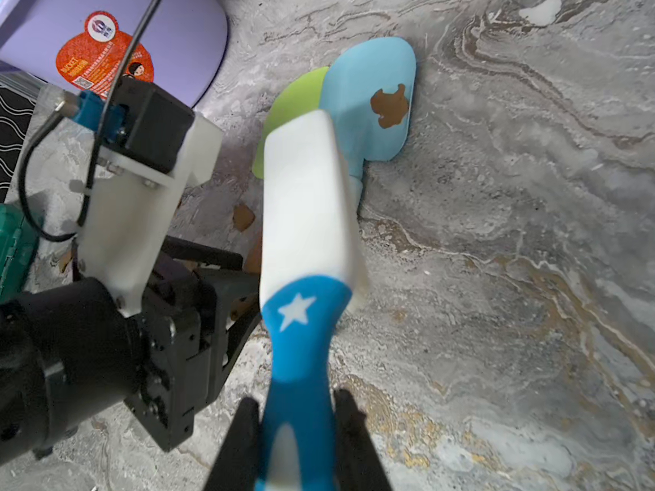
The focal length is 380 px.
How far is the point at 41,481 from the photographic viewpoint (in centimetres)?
36.4

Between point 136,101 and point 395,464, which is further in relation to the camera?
point 395,464

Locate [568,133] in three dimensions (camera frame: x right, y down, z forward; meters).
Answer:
(0.126, -0.056, 0.206)

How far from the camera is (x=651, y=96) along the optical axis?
0.192 metres

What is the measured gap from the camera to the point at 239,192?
0.323 meters

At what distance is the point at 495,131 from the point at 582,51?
0.191 feet

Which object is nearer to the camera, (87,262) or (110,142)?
(110,142)

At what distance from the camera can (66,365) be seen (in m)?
0.149

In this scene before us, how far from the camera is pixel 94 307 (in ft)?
0.533

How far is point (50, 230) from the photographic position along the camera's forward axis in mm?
495

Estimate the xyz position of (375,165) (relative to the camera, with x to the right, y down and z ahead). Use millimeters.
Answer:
(32, -53, 261)

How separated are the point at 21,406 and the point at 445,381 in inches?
7.37

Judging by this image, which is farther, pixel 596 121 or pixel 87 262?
pixel 596 121

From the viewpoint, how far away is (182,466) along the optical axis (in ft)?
0.932

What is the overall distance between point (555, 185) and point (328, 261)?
0.147 m

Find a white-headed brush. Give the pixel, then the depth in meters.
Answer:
(308,204), 0.139 meters

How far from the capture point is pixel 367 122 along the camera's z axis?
263 millimetres

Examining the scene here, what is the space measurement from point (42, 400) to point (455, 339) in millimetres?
188
